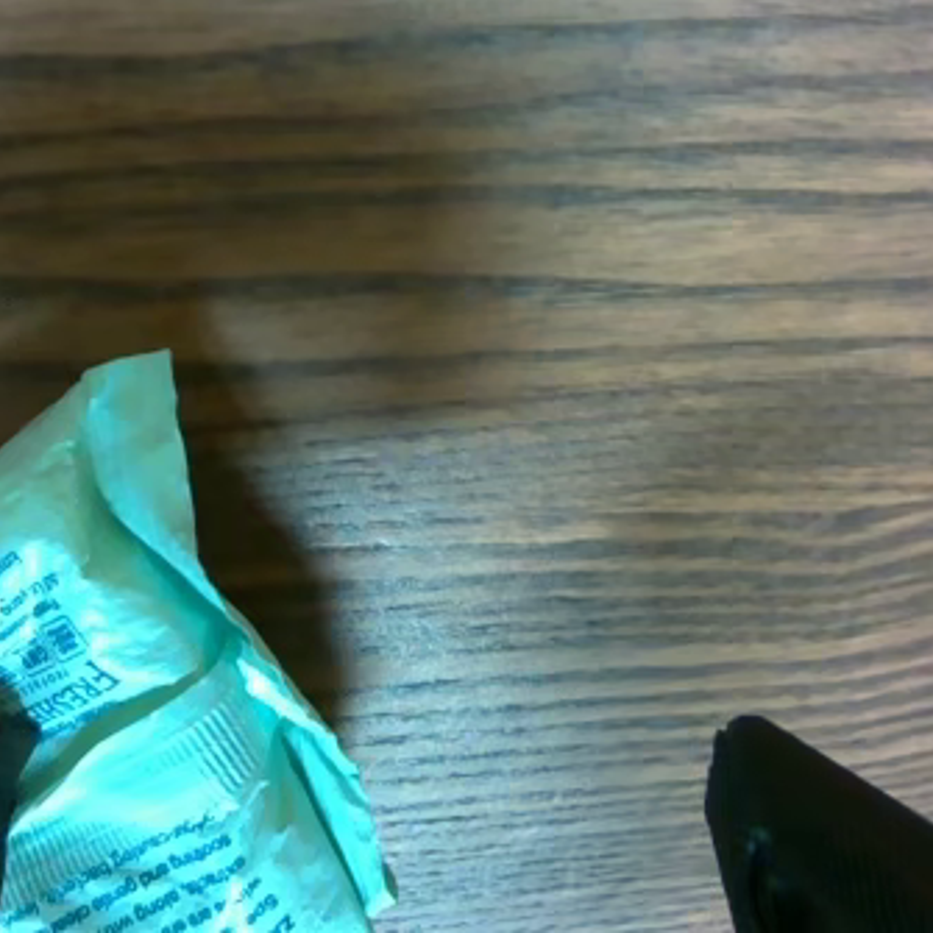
The lateral correction needed for the packet at pixel [32, 602] is to the left.
On the wrist cam picture, the packet at pixel [32, 602] is away from where the fingers aim, vertically, by 1.9 cm up.
